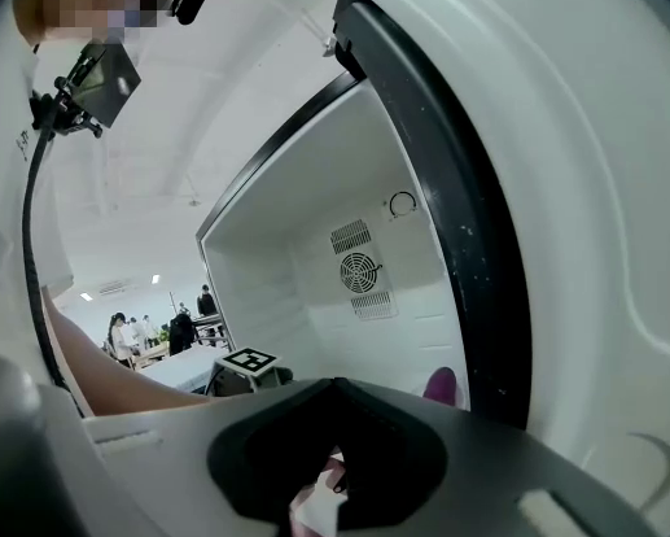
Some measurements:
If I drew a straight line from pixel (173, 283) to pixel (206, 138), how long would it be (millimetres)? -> 3184 millimeters
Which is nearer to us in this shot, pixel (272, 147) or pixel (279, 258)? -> pixel (272, 147)
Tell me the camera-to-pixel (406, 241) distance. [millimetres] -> 341 millimeters
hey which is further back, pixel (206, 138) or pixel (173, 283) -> pixel (173, 283)
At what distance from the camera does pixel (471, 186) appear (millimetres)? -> 57 millimeters
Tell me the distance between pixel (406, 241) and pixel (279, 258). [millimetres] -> 299 millimeters
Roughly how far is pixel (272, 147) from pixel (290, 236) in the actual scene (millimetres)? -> 274 millimeters
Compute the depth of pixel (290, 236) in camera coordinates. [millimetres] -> 460 millimeters
